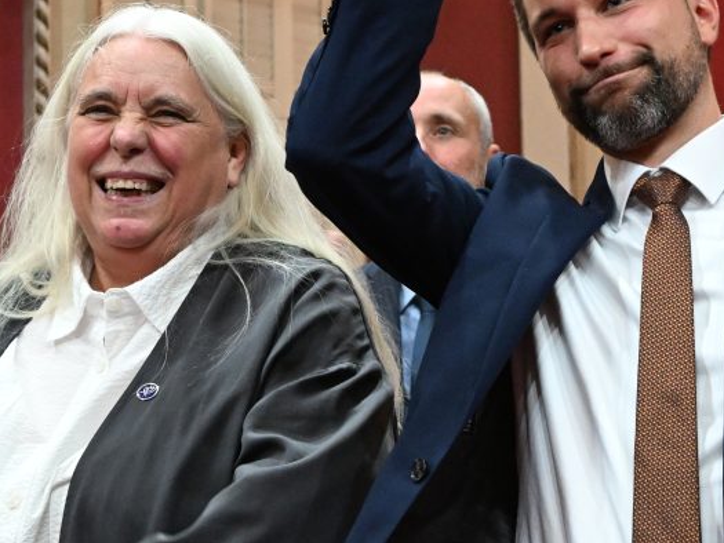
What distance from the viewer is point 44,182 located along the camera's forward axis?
2.36 metres

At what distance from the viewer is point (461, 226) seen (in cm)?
213

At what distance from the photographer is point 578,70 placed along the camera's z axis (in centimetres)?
205

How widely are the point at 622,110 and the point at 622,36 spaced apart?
8 centimetres

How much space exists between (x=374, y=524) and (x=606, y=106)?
52 centimetres

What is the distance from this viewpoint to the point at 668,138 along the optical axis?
208cm

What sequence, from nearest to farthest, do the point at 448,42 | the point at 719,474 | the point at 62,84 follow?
1. the point at 719,474
2. the point at 62,84
3. the point at 448,42

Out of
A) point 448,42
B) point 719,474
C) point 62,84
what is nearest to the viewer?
point 719,474

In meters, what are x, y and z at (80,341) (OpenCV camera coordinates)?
(-0.32, 0.08, 2.14)

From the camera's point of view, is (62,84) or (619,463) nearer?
(619,463)

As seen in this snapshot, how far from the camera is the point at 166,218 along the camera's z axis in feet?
7.07

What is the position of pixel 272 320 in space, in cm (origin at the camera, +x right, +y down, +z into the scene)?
(-10, 5, 201)

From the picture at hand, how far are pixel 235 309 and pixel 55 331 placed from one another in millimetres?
222

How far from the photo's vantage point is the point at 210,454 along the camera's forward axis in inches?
76.7

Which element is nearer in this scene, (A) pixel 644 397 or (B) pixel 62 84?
(A) pixel 644 397

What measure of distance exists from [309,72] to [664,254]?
42cm

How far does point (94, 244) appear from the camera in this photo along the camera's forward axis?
2.19 metres

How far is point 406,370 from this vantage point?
10.5 ft

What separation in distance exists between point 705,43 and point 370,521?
26.8 inches

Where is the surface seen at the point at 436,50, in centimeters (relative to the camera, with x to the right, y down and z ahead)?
(26, -77, 652)

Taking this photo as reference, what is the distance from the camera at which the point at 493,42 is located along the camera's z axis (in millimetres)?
6298

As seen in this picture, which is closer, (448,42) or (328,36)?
(328,36)

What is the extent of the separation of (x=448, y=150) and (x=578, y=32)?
1784mm
